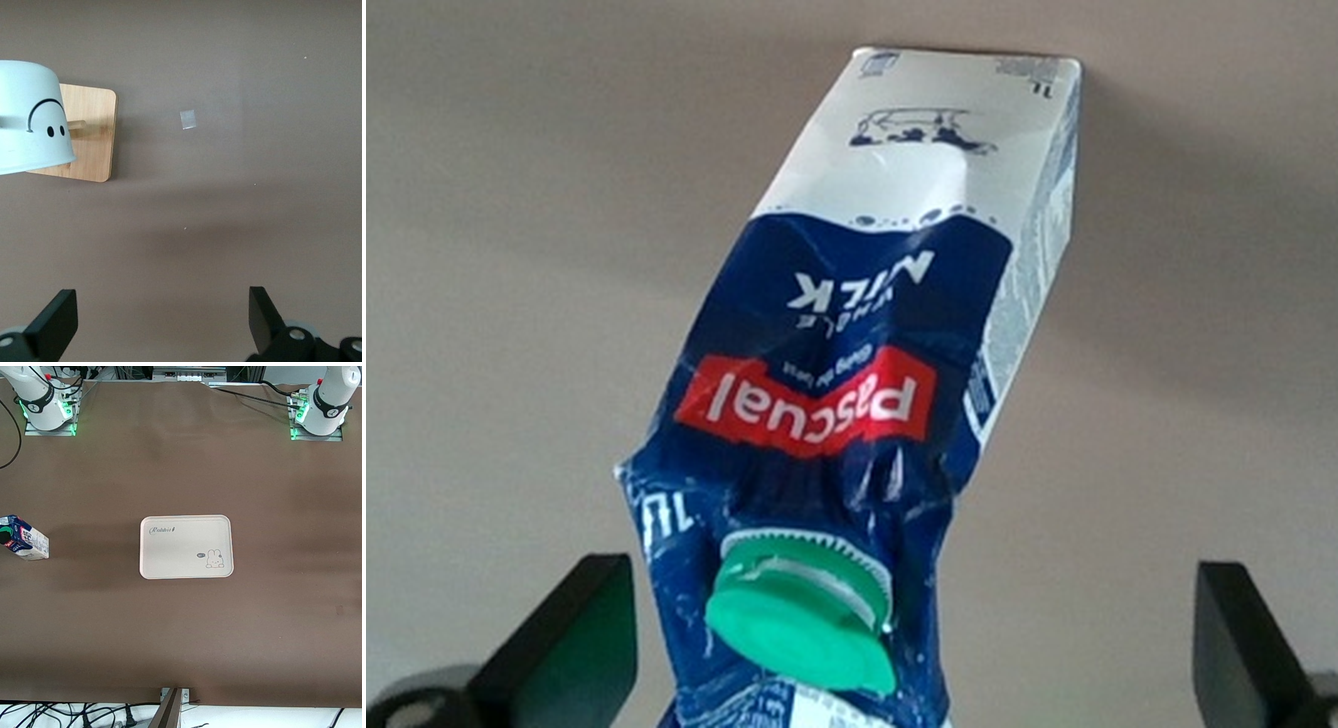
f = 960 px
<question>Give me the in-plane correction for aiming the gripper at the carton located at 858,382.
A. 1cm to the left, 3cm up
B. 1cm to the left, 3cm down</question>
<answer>A</answer>
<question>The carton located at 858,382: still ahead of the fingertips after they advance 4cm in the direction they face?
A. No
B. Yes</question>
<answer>A</answer>
